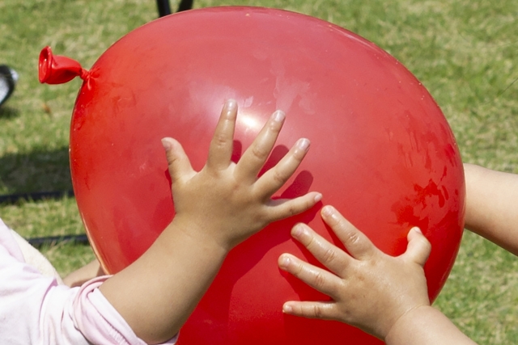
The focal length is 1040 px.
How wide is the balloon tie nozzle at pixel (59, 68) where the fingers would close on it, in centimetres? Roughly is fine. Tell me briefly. The real-world width of the balloon tie nozzle at pixel (59, 68) is close to 2 centimetres.
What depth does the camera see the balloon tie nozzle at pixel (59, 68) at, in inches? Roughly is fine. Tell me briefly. The balloon tie nozzle at pixel (59, 68) has a depth from the camera of 30 inches.
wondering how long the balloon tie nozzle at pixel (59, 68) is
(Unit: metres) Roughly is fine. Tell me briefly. At its longest, the balloon tie nozzle at pixel (59, 68) measures roughly 0.04 metres.
